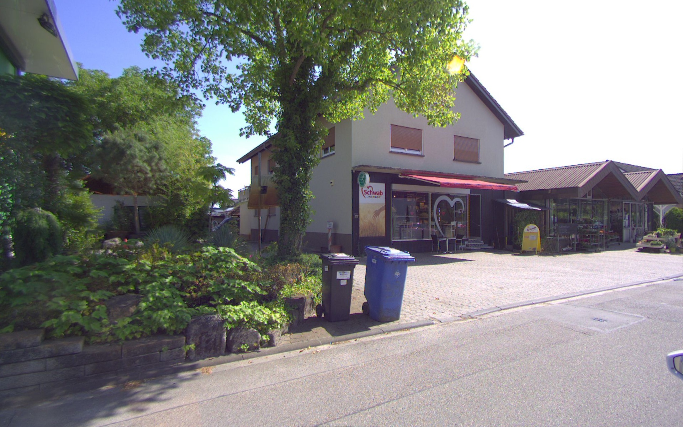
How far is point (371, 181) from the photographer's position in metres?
15.3

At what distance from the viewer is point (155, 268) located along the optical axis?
454 cm

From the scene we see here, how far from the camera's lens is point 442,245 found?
1739cm

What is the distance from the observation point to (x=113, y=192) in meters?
16.7

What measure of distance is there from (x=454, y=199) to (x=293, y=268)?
15115 millimetres

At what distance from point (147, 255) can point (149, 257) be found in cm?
23

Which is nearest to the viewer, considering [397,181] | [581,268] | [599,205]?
[581,268]

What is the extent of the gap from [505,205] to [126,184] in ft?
67.4

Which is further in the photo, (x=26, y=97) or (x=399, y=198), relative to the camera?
(x=399, y=198)

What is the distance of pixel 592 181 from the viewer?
18429mm

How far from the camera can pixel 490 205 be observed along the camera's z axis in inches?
757

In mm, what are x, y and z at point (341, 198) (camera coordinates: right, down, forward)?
(-130, -761, 15468)

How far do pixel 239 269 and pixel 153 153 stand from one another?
1443cm

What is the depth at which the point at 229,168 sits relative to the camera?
7.74 metres

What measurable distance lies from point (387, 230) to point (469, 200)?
20.4ft

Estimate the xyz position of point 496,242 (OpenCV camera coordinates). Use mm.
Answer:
(8370, 1388, 19184)

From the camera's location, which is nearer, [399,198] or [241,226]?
[399,198]

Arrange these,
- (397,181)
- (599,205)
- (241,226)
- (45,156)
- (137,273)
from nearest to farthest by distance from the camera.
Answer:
(137,273) < (45,156) < (397,181) < (599,205) < (241,226)

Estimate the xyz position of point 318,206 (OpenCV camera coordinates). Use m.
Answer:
(-1.29, -0.44, 17.54)

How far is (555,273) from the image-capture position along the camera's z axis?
10.2 meters

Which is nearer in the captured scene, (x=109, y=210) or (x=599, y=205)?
(x=109, y=210)

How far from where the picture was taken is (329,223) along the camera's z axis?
52.1 feet

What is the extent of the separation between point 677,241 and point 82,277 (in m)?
26.8
